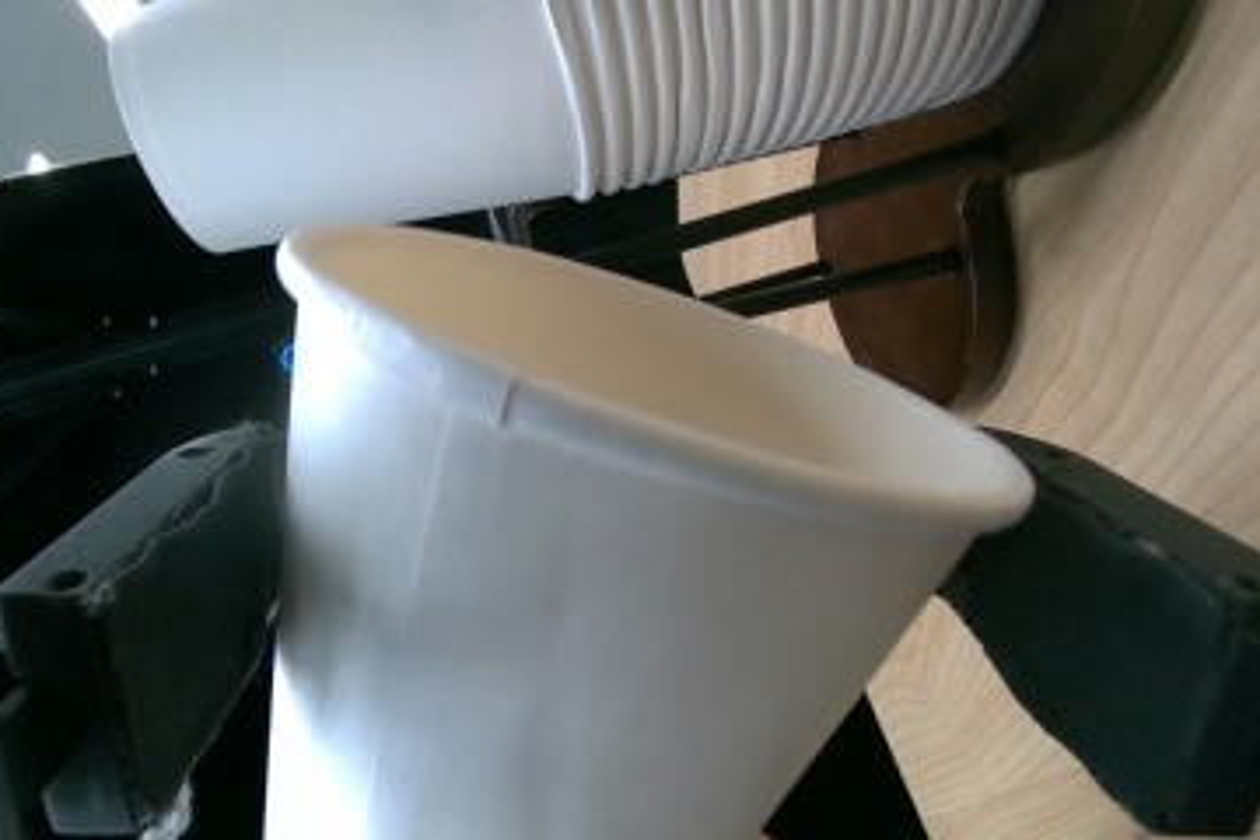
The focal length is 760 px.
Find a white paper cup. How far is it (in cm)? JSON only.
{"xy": [635, 516], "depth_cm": 5.1}
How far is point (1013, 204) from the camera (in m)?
0.196
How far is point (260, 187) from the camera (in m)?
0.161
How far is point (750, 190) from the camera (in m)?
0.404
